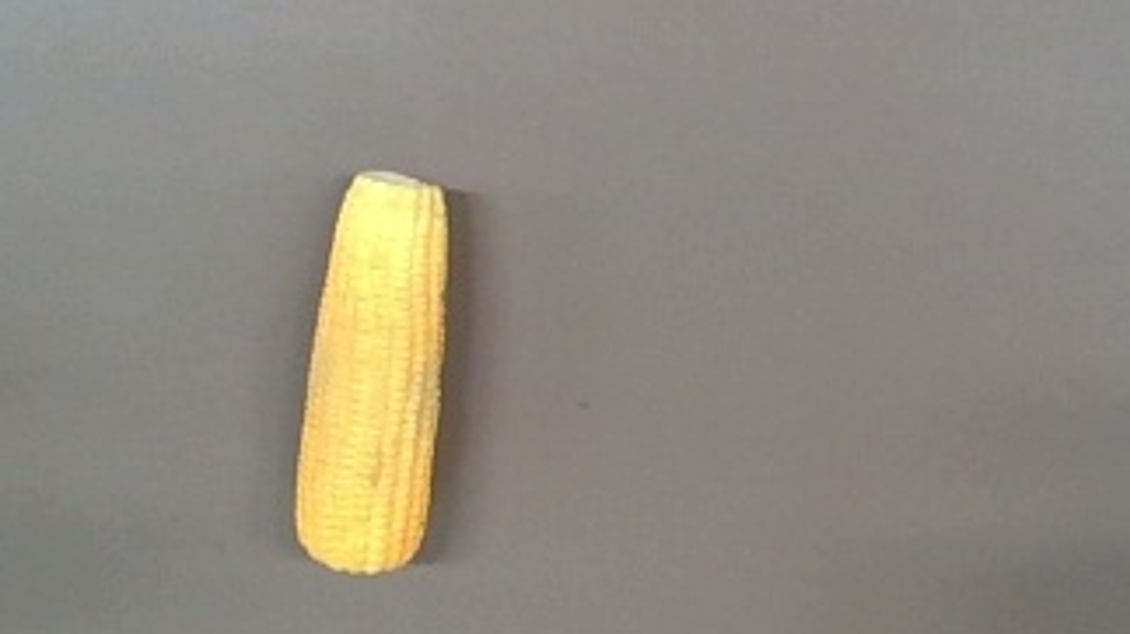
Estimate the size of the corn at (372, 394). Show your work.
Real span ≈ 15.3 cm
Endpoints: (354, 573), (396, 176)
Span in pixels = sqrt((396 - 354)^2 + (573 - 176)^2) = 399 px
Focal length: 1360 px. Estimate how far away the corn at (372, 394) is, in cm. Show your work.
Distance = focal length * real span / span in pixels = 1360 * 15.3 / 399 = 52.2 cm
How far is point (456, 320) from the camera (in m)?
0.550
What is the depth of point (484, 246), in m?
0.545
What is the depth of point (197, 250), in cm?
54.7
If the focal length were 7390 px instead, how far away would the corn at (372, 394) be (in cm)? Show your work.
Distance = focal length * real span / span in pixels = 7390 * 15.3 / 399 = 283.4 cm
